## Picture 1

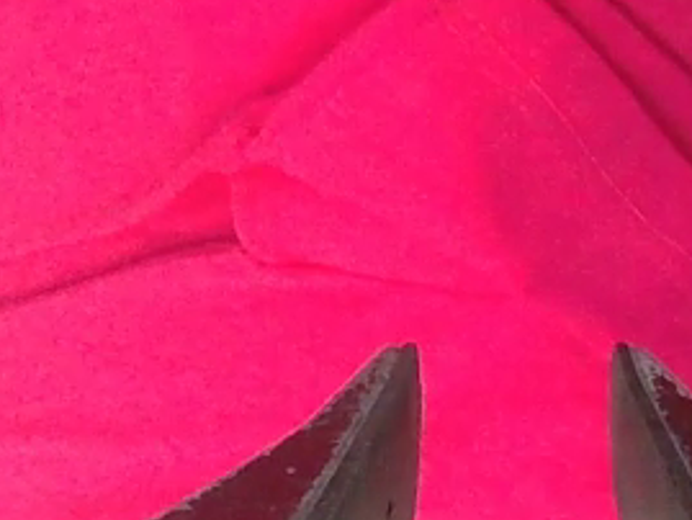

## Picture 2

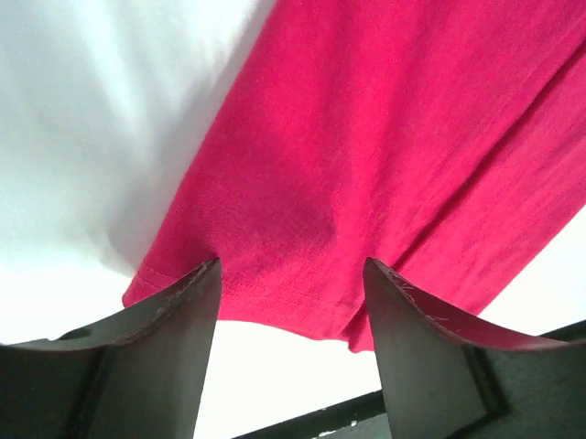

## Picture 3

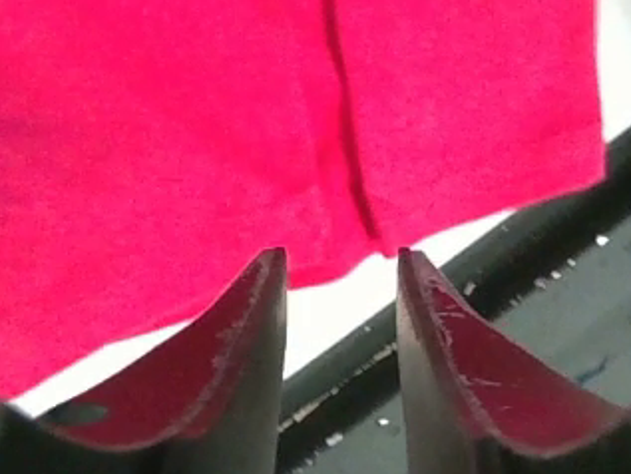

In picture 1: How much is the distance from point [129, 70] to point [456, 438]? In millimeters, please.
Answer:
140 mm
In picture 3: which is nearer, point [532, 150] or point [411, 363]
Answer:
point [411, 363]
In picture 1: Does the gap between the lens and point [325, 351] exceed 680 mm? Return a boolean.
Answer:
false
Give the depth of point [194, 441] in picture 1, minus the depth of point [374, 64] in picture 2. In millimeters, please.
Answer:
202 mm
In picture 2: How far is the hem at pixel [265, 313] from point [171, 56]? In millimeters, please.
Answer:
133 mm
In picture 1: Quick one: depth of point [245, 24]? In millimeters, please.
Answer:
272 mm
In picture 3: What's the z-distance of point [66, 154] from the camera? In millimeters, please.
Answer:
218 mm
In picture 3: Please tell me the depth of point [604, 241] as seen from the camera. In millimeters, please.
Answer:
314 mm
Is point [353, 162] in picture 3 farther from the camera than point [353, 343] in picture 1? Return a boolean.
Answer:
false
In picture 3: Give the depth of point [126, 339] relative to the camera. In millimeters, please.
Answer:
252 mm
